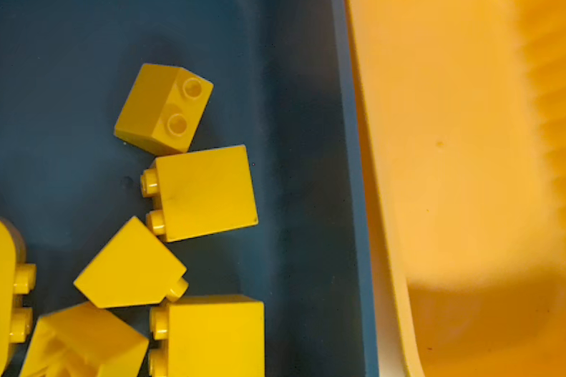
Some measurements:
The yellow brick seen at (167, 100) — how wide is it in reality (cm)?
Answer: Approximately 3.4 centimeters.
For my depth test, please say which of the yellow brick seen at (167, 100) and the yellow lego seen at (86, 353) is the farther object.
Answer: The yellow brick sits farther back.
